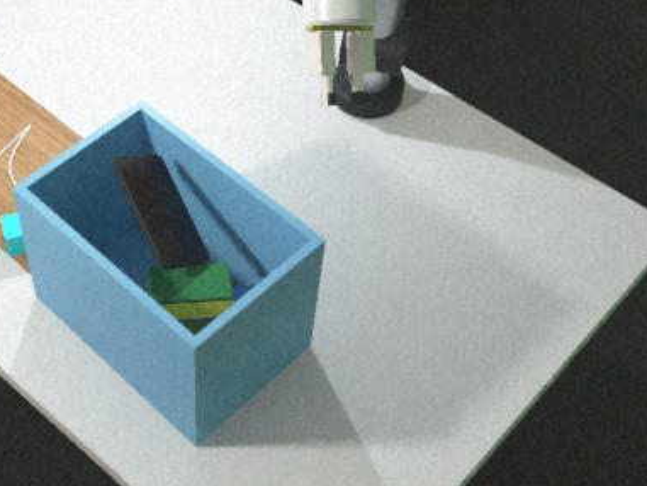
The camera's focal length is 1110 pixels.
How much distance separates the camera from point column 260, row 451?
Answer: 1.31 meters
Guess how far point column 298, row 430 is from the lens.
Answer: 1.33 meters
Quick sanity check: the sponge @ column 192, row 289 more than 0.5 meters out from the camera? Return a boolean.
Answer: True
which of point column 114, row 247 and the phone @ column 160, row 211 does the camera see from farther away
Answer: Point column 114, row 247
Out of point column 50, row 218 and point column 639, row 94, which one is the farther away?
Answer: Point column 639, row 94
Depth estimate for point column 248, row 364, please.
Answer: 1.28 meters
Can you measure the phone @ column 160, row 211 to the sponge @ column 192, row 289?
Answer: 0.10 meters
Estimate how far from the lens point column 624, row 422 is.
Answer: 2.16 meters
